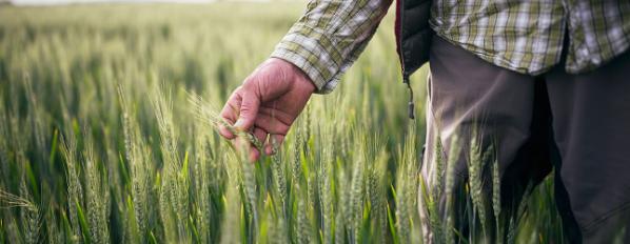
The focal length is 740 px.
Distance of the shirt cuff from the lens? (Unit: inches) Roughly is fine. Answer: roughly 43 inches
